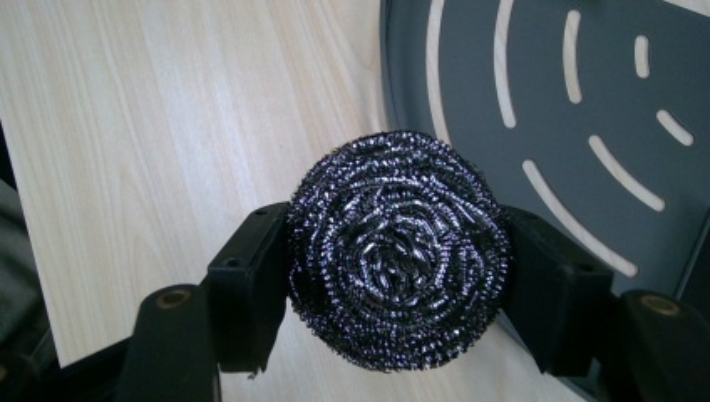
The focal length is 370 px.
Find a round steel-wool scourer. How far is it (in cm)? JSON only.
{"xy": [401, 245], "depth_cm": 7.0}
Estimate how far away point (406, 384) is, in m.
0.209
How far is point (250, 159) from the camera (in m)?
0.223
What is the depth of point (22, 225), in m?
0.316
